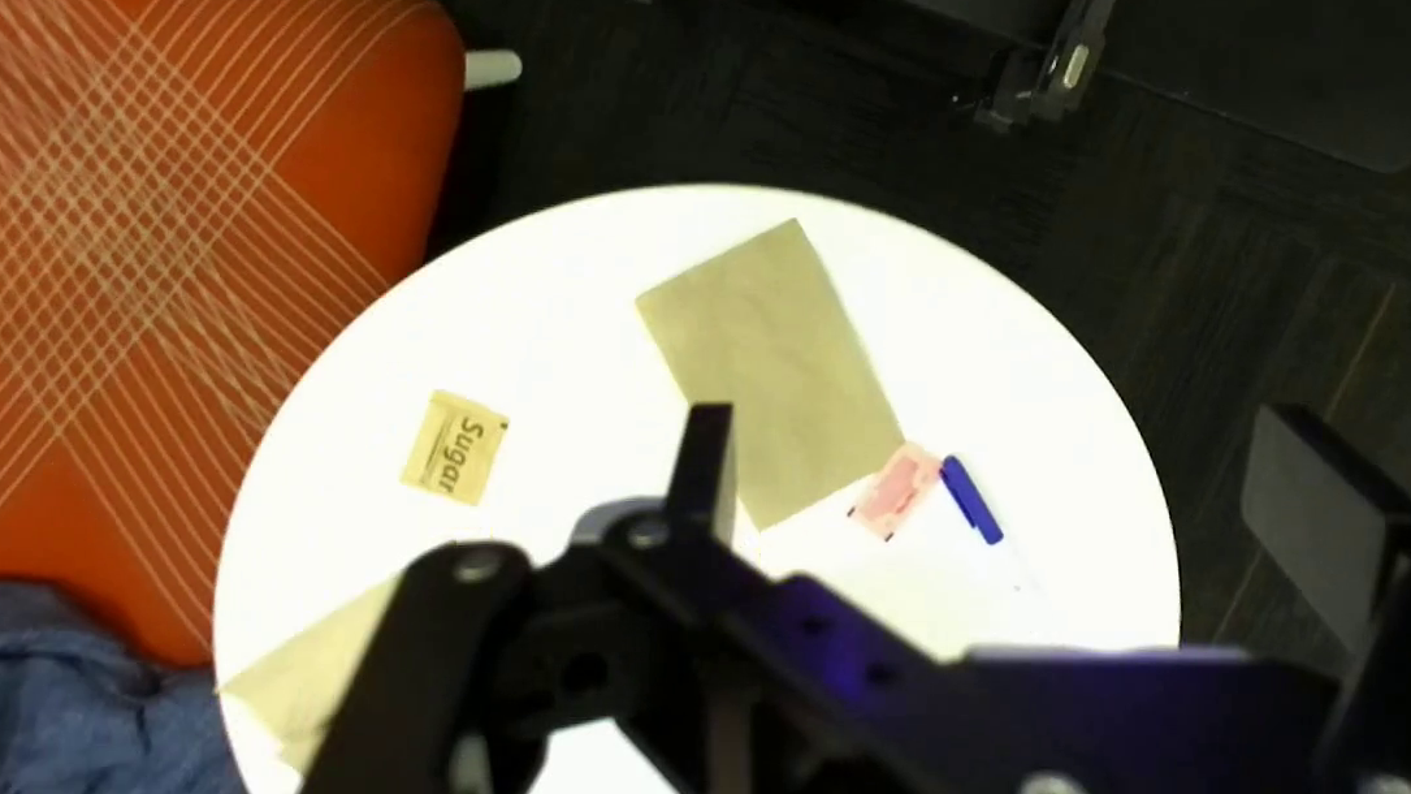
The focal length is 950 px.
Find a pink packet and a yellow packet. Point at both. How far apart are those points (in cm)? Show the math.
Pink packet: pixel (909, 477), depth ≈ 58.8 cm
Yellow packet: pixel (464, 428), depth ≈ 55.9 cm
Gap in the image plane ≈ 26.6 cm
Depth gap = 58.8 - 55.9 = 2.9 cm
Distance = sqrt(gap in the image plane^2 + depth gap^2) = sqrt(26.6^2 + 2.9^2) = 26.8 cm
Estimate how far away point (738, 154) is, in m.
1.275
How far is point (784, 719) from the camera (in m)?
0.088
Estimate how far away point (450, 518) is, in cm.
56.9
